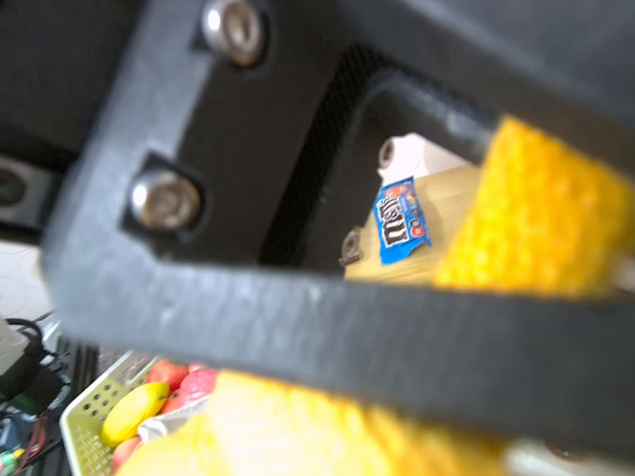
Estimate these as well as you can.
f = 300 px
What is the projected distance from the fingertips to the small blue candy packet seen at [401, 219] along the approach direction? Tell me briefly. -> Roughly 9.2 inches.
How far do the fingertips need to slide left or right to match up with the small blue candy packet seen at [401, 219]? Tell me briefly. -> Just about 3.6 inches right.
